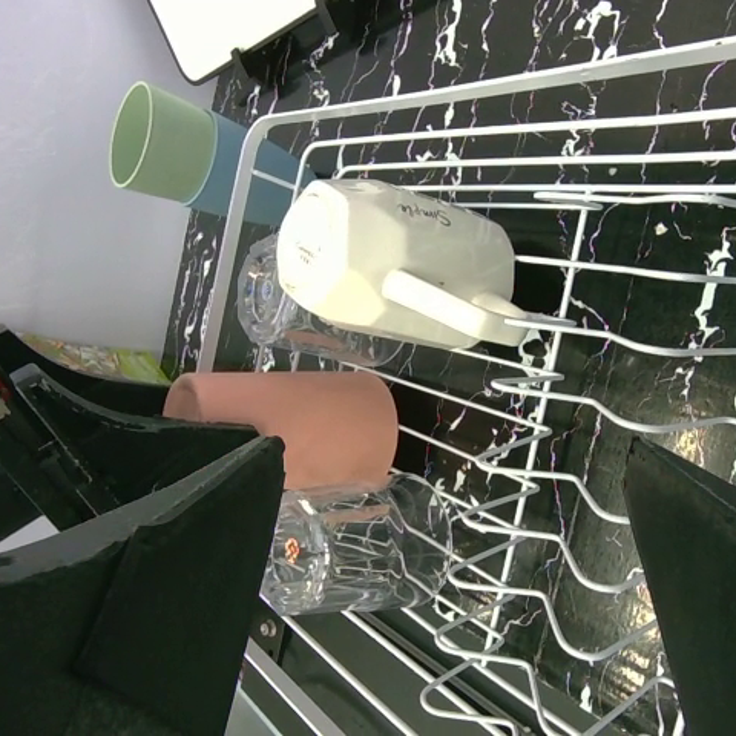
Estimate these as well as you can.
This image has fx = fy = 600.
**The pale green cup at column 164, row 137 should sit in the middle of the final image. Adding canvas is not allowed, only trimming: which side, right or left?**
right

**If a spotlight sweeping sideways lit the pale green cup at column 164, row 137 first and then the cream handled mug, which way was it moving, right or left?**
right

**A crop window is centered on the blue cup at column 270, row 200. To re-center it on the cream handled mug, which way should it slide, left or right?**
right

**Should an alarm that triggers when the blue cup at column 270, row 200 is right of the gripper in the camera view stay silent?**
yes

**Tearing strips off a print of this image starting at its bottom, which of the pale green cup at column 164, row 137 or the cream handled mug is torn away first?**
the cream handled mug

